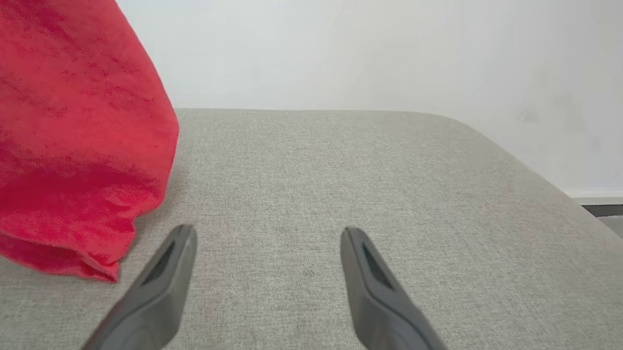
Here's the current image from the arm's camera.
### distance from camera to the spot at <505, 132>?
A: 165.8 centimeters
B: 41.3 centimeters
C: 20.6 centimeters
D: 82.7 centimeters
D

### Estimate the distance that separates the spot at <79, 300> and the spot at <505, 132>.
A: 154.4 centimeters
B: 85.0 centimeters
B

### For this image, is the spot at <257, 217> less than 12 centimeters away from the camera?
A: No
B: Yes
A

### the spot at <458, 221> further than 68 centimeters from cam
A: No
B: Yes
A

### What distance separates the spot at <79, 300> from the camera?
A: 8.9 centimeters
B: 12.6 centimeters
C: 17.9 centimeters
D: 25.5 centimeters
C

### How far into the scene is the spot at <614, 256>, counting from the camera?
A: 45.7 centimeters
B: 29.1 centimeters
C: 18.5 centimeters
B

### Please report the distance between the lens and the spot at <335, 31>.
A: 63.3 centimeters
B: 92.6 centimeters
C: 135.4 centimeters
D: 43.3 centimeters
A

